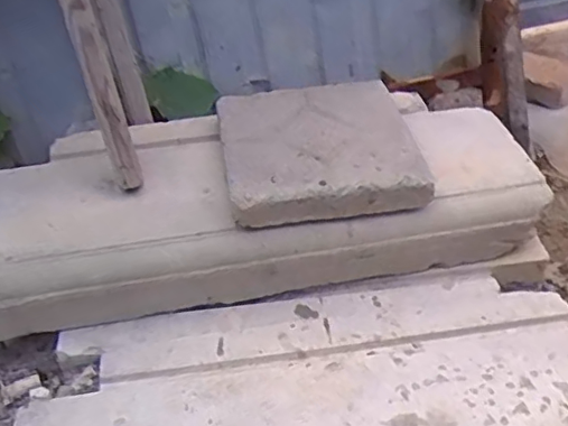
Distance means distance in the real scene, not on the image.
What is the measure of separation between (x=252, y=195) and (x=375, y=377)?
0.815ft

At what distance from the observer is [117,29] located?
91.1cm

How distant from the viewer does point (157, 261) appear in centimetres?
77.5

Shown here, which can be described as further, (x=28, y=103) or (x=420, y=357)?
(x=28, y=103)

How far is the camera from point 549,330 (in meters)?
0.757

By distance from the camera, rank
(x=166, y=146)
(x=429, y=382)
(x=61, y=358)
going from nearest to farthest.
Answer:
1. (x=429, y=382)
2. (x=61, y=358)
3. (x=166, y=146)

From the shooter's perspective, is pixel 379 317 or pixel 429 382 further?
pixel 379 317

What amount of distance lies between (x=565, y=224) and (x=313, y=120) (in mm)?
464

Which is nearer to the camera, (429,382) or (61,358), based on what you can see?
(429,382)

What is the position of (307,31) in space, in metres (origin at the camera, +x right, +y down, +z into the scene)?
(0.039, -0.300, 1.082)

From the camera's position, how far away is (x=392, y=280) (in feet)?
2.800

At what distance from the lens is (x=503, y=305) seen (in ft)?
2.588

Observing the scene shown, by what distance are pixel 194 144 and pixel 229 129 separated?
0.093m

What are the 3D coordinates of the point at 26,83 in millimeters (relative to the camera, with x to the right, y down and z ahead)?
(-398, -200, 999)

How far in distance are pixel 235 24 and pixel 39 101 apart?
339mm

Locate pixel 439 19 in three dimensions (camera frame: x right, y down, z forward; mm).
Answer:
(267, -331, 1122)

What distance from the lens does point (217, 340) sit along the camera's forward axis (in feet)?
2.520

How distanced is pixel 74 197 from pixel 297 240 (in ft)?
0.963

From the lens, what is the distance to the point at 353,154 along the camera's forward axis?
2.707 ft

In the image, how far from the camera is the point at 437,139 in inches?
36.14

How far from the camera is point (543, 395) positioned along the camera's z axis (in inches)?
26.73

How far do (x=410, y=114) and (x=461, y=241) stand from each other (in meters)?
0.216

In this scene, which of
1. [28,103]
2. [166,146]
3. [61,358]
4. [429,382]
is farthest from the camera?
[28,103]
